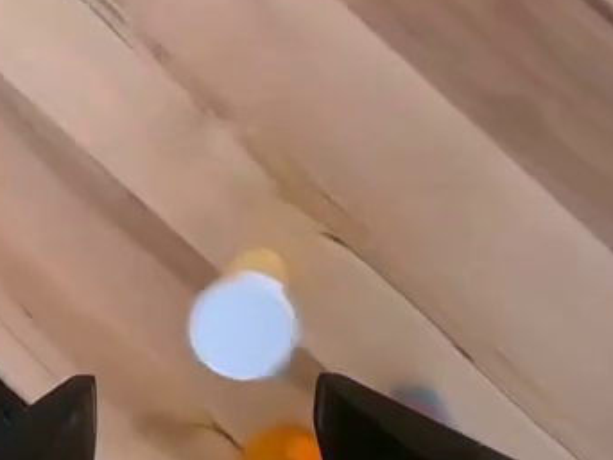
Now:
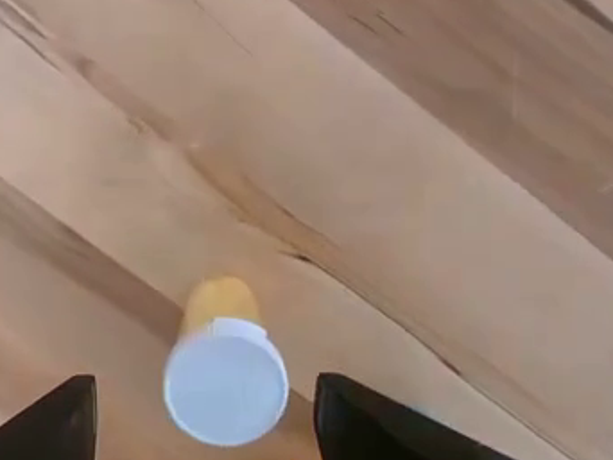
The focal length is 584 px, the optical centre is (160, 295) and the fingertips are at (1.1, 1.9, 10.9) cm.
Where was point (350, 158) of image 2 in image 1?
[389, 153]
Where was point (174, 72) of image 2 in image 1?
[239, 65]
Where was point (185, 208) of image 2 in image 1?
[236, 185]
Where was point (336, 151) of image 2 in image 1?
[376, 145]
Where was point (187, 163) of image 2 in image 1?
[242, 145]
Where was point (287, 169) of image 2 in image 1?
[331, 158]
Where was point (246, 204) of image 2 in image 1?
[290, 187]
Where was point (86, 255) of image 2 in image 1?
[144, 218]
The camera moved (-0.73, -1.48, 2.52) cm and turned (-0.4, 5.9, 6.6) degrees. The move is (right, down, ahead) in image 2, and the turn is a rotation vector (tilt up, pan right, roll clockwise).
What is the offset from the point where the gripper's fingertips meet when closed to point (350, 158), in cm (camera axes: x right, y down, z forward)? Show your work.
Same point in image 1: (389, 153)
Lens distortion: small
With the camera's turn undone = (389, 153) rotated by (0.4, -5.9, -6.6) degrees = (305, 132)
Disparity in x = 305 − 350 = -45 px
Pixels from centre = 305 − 160 = 145 px
Depth = (focal length × move right − pixels from centre × move ahead) ÷ disparity = (584 × (-0.73) − 145 × 2.52) ÷ (-45) = (-426.32 − 365.4) ÷ (-45) = -791.72 ÷ (-45) = 17.6 cm
Right of the camera = (x − centre x) × depth ÷ focal length = (350 − 160) × 17.6 ÷ 584 = 5.7 cm
Down from the camera = (y − centre y) × depth ÷ focal length = (158 − 295) × 17.6 ÷ 584 = -4.1 cm
From the fingertips = (right, down, depth) − fingertips = (5.7, -4.1, 17.6) − (1.1, 1.9, 10.9) = (4.6, -6.0, 6.7) cm
Would closing now pinch that exact spot? no
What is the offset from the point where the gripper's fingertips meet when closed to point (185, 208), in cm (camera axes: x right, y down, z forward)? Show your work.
Same point in image 1: (236, 185)
Lens distortion: small
With the camera's turn undone = (236, 185) rotated by (0.4, -5.9, -6.6) degrees = (162, 177)
Disparity in y = 177 − 208 = -31 px
Pixels from centre = 177 − 295 = -118 px
Depth = (focal length × move down − pixels from centre × move ahead) ÷ disparity = (584 × (-1.48) − (-118) × 2.52) ÷ (-31) = (-864.32 − (-297.36)) ÷ (-31) = -566.96 ÷ (-31) = 18.3 cm
Right of the camera = (x − centre x) × depth ÷ focal length = (185 − 160) × 18.3 ÷ 584 = 0.8 cm
Down from the camera = (y − centre y) × depth ÷ focal length = (208 − 295) × 18.3 ÷ 584 = -2.7 cm
From the fingertips = (right, down, depth) − fingertips = (0.8, -2.7, 18.3) − (1.1, 1.9, 10.9) = (-0.3, -4.6, 7.4) cm
Would closing now pinch that exact spot? no
